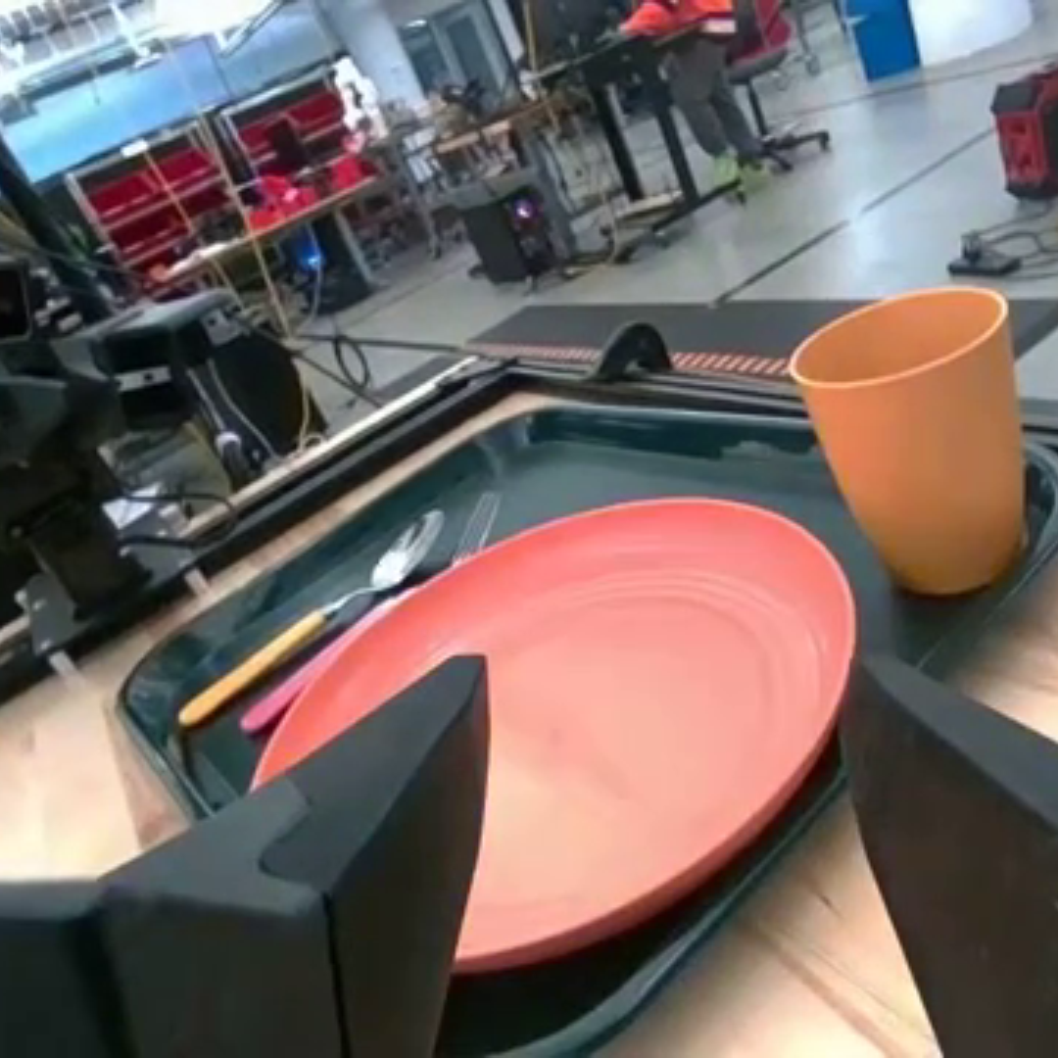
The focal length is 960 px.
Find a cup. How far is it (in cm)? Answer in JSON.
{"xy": [915, 474], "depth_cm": 33.8}
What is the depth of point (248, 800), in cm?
7.3
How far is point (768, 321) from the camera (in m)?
3.435
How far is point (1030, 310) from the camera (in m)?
2.787
